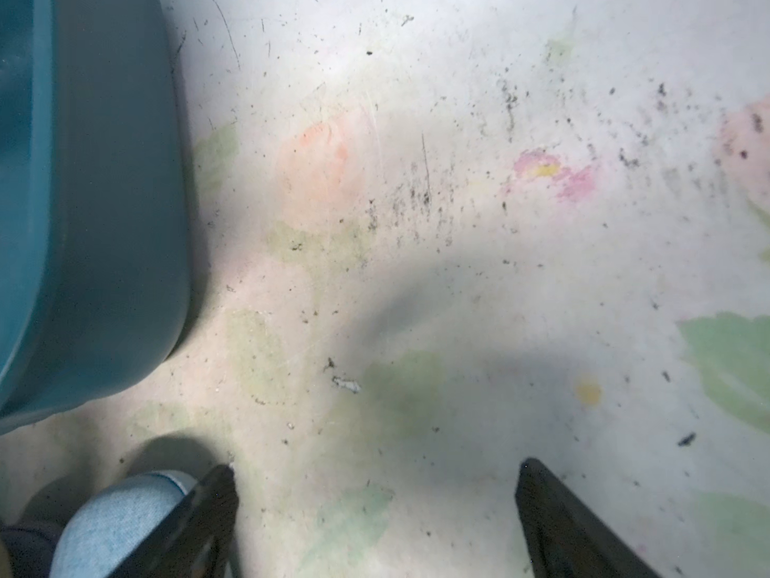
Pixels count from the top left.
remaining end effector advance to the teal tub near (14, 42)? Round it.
I'd say 8 inches.

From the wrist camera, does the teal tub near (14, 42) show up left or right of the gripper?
Hmm, left.

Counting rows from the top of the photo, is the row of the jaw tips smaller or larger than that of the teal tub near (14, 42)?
The row number is larger for the jaw tips.

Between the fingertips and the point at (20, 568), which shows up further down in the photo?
The point at (20, 568) is further down in the photo.

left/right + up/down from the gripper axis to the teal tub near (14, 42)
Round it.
Move 9 inches to the left and 4 inches up.

